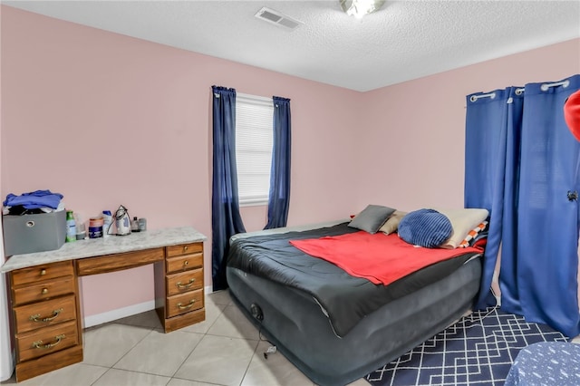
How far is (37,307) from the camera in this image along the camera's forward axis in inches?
71.5

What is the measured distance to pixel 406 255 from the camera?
7.86ft

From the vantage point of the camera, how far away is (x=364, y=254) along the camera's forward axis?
2.46 meters

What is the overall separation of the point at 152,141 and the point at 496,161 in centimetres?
326

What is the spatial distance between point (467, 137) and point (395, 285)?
200 centimetres

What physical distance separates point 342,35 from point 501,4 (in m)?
1.10

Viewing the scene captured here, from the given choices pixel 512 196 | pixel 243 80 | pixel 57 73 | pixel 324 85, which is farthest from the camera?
pixel 324 85

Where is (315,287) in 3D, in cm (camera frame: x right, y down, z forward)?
(16, 58, 176)

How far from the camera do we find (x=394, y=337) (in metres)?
1.94

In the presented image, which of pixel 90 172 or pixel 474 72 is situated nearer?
pixel 90 172

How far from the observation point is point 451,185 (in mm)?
3246

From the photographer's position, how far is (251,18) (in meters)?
2.17

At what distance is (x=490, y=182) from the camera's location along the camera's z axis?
287cm

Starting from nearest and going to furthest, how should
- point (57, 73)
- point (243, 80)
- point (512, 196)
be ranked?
point (57, 73)
point (512, 196)
point (243, 80)

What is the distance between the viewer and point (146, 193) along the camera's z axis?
2639mm

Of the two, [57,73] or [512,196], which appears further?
[512,196]

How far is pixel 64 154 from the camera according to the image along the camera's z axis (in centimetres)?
226

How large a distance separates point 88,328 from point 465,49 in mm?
4117

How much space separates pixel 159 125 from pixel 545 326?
381 cm

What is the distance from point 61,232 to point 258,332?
1666mm

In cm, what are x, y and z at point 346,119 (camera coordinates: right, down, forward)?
(81, -106, 412)

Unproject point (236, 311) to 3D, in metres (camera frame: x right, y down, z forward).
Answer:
(-0.50, 1.11, 2.69)
